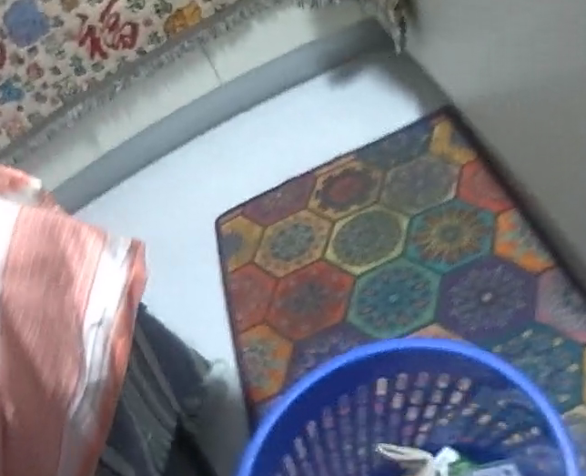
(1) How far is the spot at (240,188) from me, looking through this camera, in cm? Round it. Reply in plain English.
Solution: In camera coordinates, the spot at (240,188) has a depth of 109 centimetres.
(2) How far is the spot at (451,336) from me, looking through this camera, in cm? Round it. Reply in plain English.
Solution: The spot at (451,336) is at a depth of 69 centimetres.
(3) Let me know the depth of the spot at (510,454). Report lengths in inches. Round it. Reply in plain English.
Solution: The spot at (510,454) sits 18 inches from the camera.
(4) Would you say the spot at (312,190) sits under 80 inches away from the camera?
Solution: Yes
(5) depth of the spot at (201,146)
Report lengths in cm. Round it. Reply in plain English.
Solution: The spot at (201,146) lies at roughly 127 centimetres from the camera.
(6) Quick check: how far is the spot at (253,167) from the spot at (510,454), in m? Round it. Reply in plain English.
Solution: Measured point to point, the spot at (253,167) and the spot at (510,454) are 0.79 metres apart.
